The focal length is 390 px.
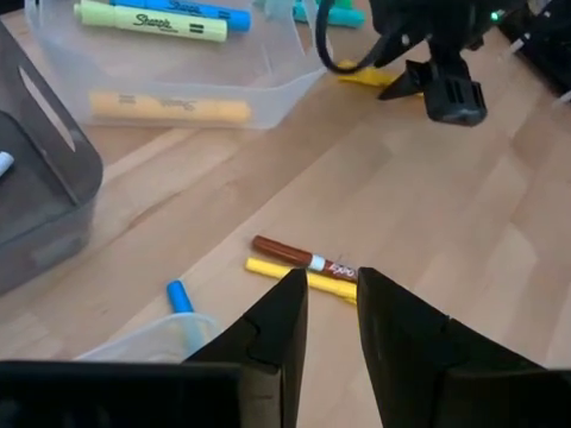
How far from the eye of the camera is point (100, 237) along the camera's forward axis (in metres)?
0.256

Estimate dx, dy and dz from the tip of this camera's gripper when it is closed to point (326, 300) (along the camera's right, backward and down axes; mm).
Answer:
(22, -190, 47)

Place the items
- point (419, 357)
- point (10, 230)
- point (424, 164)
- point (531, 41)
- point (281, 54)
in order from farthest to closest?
point (531, 41) > point (424, 164) > point (281, 54) > point (10, 230) > point (419, 357)

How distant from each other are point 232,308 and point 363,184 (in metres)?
0.171

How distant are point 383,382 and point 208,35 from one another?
338 millimetres

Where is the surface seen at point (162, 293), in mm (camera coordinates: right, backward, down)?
(-83, -257, 53)

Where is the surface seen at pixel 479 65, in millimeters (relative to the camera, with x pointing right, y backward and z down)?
(266, -525, -202)

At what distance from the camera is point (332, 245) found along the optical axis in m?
0.321

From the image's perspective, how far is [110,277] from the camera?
0.249m

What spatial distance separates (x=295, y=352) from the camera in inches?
3.01

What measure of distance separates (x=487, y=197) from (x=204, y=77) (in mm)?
321

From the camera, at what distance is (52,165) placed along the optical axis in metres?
0.259

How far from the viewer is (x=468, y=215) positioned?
0.398 metres

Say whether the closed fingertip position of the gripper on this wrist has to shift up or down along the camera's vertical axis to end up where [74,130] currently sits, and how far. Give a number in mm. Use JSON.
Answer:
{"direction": "up", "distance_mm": 64}

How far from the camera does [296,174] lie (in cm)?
33.7

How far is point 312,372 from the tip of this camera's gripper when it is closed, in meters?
0.189

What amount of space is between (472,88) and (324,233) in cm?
17.9

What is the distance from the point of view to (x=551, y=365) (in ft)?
1.180

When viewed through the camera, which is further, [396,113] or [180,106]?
[396,113]

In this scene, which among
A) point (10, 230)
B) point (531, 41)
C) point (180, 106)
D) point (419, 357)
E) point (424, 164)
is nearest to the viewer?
point (419, 357)

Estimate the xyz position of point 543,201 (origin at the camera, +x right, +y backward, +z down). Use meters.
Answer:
(0.308, -0.457, -0.015)

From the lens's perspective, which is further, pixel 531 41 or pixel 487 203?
pixel 531 41

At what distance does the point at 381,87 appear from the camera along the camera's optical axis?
427 mm

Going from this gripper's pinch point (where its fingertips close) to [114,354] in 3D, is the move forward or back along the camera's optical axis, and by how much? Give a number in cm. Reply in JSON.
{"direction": "forward", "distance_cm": 12.3}

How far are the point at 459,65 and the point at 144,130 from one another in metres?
0.272

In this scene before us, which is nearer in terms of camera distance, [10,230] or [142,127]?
[10,230]

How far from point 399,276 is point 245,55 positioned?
0.820ft
